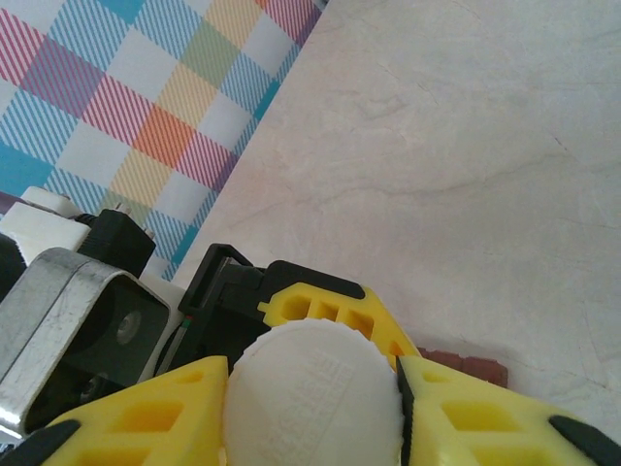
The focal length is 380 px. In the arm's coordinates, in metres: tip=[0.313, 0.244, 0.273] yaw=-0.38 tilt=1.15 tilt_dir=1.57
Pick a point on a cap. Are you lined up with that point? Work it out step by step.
Cap: at (315, 388)
Spot straight below the gripper: (312, 378)
Error right in the picture ≈ 0.006 m
Error up in the picture ≈ -0.005 m
Picture right, in the arm's axes = (cos(yaw), sin(yaw)) = (cos(-0.38), sin(-0.38)) = (0.929, -0.371)
Picture up, in the arm's axes = (-sin(yaw), cos(yaw)) = (0.371, 0.929)
Move = error right × picture right + error up × picture up = 0.006 × (0.929, -0.371) + (-0.005) × (0.371, 0.929) = (0.004, -0.007) m
Target = tip + move = (0.313, 0.244) + (0.004, -0.007) = (0.317, 0.237) m
Distance to move = √(0.004² + (-0.007)²) = 0.008 m
Lined up (within 0.02 m)? 0.008 < 0.02, so yes
